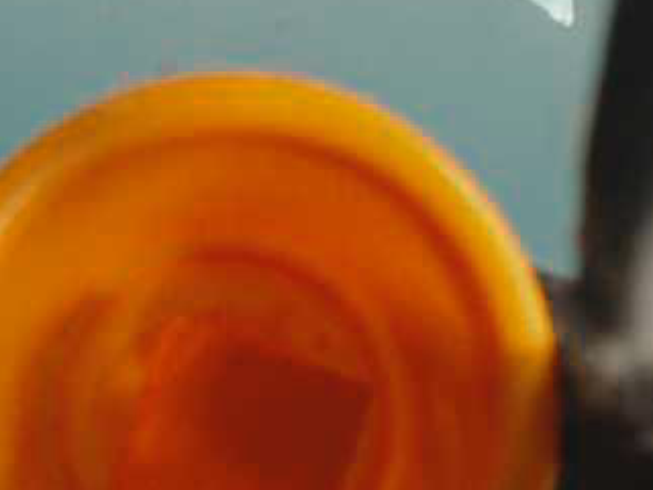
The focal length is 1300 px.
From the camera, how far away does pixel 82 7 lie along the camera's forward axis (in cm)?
27.0

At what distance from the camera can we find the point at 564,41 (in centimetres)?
27.4

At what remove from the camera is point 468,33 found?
0.274 metres

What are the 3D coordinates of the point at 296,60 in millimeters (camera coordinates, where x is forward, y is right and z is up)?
(272, -6, 39)

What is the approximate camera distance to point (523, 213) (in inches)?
10.61

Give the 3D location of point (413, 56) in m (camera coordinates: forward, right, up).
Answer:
(0.273, 0.018, 0.039)

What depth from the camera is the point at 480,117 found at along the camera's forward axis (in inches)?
10.70

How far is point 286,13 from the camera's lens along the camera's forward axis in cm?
27.2

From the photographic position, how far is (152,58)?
0.270 meters

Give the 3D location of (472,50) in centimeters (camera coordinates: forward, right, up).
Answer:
(27.3, 3.0, 4.1)

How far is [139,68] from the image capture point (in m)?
0.270

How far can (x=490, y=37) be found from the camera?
0.898 ft
